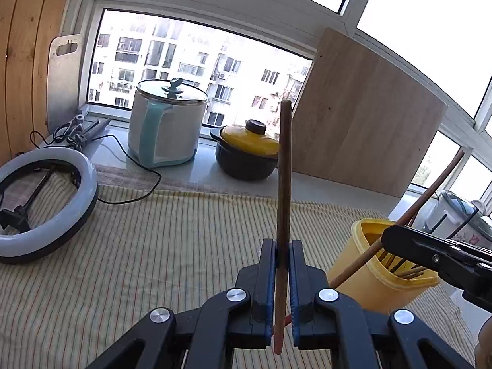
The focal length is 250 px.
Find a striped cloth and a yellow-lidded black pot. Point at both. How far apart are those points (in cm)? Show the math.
Striped cloth: pixel (139, 272), depth ≈ 26.9 cm
Yellow-lidded black pot: pixel (246, 156), depth ≈ 52.6 cm
Gap in the image plane ≈ 20.9 cm
Depth gap = 52.6 - 26.9 = 25.7 cm
Total distance = √(gap in the image plane² + depth gap²) = √(20.9² + 25.7²) = 33.1 cm
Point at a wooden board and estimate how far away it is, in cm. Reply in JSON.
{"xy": [366, 116], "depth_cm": 67.9}
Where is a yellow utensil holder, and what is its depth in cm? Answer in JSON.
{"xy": [382, 283], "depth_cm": 23.7}
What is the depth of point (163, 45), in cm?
53.2
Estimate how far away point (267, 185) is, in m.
0.593
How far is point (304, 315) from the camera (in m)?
0.072
